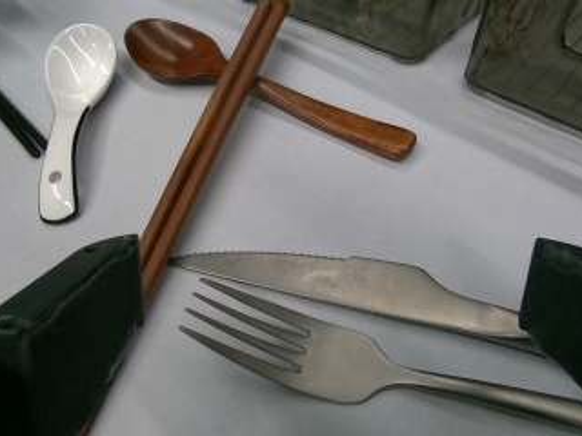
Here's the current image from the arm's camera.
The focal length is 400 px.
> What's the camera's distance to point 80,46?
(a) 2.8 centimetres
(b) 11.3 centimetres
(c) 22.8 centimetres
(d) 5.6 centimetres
(c)
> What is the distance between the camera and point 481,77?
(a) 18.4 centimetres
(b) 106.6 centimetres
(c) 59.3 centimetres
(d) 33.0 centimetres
(a)
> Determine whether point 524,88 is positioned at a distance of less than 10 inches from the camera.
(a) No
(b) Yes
(b)
